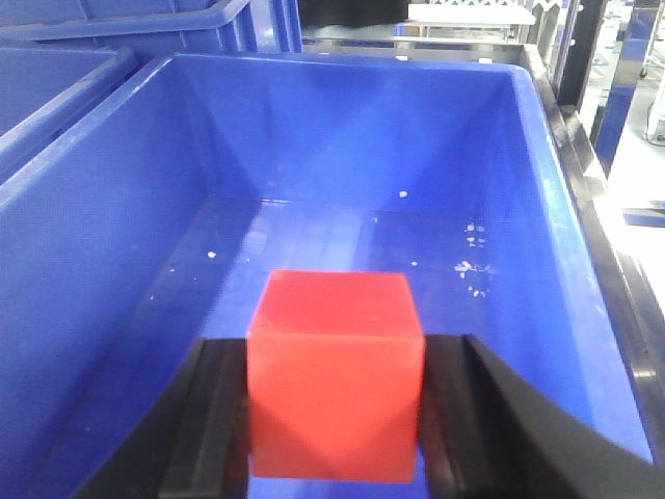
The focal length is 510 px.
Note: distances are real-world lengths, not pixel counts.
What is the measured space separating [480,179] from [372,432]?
1.432 feet

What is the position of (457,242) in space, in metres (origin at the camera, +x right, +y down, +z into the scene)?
(0.125, 0.012, 0.519)

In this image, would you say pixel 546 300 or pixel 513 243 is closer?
pixel 546 300

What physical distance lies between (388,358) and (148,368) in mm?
356

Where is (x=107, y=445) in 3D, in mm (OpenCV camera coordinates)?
(-157, 150, 362)

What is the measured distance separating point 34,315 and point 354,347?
1.021 feet

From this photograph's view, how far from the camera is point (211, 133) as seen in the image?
546 mm

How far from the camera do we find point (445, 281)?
480mm

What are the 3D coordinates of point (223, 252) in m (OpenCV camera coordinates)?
(-0.109, 0.021, 0.516)

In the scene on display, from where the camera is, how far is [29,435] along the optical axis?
34.0 centimetres

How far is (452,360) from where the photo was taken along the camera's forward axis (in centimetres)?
10.1

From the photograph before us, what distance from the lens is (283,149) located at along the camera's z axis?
541mm

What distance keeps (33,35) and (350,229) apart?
383mm

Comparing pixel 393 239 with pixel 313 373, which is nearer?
pixel 313 373

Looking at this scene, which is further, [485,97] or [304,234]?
[304,234]

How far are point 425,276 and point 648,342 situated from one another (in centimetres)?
18.6

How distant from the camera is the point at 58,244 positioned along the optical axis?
13.97 inches

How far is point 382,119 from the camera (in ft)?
1.642

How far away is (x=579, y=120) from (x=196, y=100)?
1.769ft

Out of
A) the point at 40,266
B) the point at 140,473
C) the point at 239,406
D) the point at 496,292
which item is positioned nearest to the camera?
the point at 140,473

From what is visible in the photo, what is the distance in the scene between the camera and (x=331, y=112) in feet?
1.661

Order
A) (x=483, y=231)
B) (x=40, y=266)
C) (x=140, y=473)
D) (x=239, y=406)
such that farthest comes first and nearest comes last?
(x=483, y=231) → (x=40, y=266) → (x=239, y=406) → (x=140, y=473)

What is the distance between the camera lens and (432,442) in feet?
0.304
